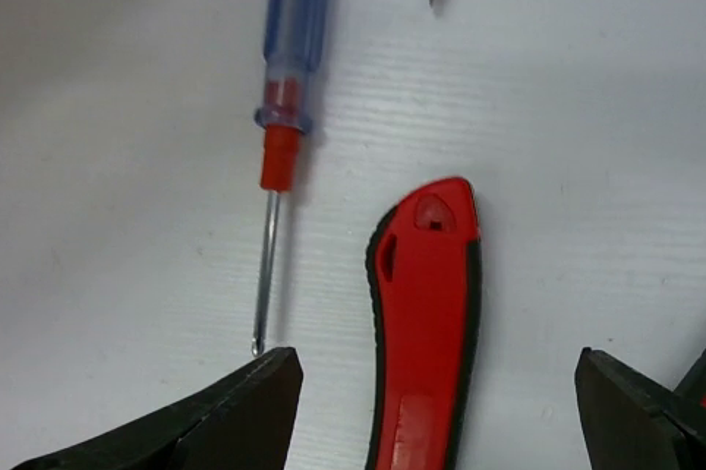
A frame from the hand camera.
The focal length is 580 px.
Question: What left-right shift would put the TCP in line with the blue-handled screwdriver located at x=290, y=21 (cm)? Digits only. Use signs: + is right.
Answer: -5.1

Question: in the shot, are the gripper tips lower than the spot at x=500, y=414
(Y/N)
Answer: N

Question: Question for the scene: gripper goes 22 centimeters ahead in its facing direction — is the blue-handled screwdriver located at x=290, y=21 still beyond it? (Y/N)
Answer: N

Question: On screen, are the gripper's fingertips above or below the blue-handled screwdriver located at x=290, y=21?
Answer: below

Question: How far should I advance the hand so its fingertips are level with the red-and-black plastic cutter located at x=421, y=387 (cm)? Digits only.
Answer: 2.0

